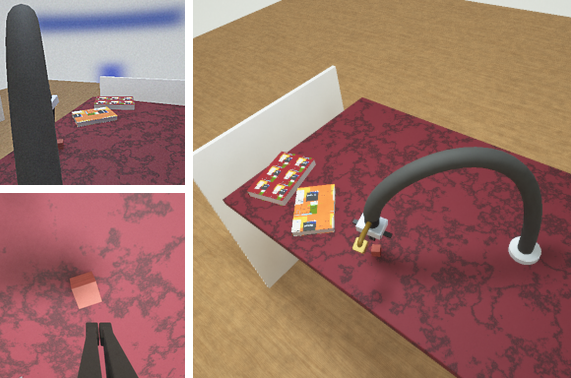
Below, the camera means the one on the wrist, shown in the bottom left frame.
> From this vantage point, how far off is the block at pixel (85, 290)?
20.7 centimeters
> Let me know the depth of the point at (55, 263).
21.6 centimeters
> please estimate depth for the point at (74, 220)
19.8 centimeters
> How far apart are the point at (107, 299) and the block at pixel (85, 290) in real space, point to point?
5.3 centimeters
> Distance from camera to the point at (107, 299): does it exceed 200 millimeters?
yep
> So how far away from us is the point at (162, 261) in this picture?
23.9 centimeters
